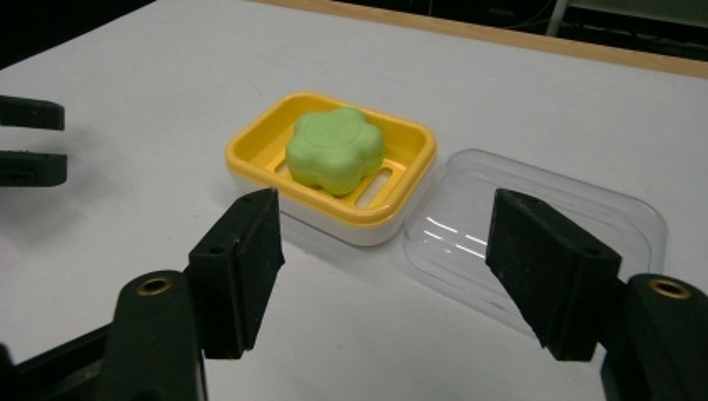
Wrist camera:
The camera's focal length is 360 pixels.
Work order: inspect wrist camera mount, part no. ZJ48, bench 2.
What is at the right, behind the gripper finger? It is a clear plastic lid or shallow tray.
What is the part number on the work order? The part number is ZJ48.
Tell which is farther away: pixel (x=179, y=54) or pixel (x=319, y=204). pixel (x=179, y=54)
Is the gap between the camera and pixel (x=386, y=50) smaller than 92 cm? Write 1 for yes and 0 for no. 1
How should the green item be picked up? Grip it gently from opposite sides so it doesn't slip or get dented.
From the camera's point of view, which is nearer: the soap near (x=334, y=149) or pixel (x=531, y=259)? pixel (x=531, y=259)
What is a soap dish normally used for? Holding and draining soap
